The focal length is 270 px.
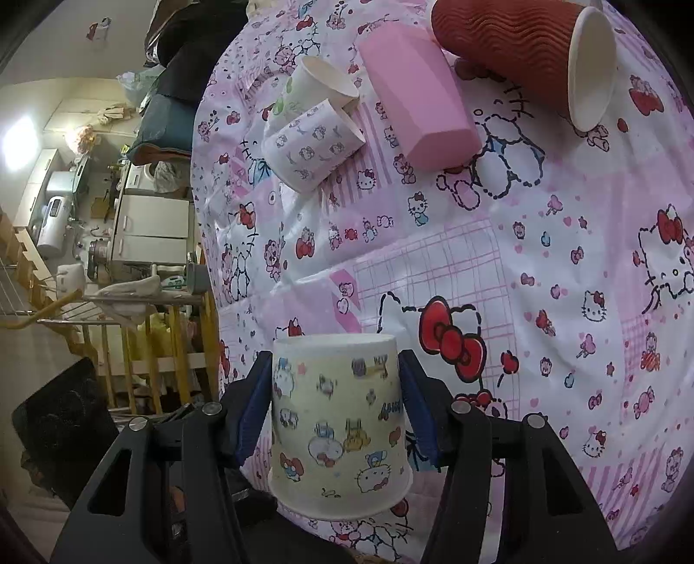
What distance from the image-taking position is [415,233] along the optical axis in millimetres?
183

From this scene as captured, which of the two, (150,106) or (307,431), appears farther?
(150,106)

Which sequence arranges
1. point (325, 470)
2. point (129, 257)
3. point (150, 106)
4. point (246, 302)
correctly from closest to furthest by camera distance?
point (325, 470) < point (246, 302) < point (150, 106) < point (129, 257)

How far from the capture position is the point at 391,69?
13.1 centimetres

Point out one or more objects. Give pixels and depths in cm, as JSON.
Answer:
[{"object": "wooden rack", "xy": [109, 313], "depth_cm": 108.1}]

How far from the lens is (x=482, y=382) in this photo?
0.449 ft

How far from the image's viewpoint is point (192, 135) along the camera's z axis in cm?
41.8

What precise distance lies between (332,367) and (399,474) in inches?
2.29

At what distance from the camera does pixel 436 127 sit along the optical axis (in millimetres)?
121

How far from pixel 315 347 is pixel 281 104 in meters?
0.238

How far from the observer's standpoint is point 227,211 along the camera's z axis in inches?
14.80

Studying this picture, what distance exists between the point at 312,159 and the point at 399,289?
124mm

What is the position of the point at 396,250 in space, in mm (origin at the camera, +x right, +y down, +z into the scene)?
(45, -28, 194)

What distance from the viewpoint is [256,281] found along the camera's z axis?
31.9 centimetres

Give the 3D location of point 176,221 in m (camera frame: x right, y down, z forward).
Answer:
(-1.605, -0.672, 2.290)

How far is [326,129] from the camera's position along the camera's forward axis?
182 millimetres

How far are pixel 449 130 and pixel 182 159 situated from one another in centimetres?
56.2

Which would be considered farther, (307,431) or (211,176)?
(211,176)
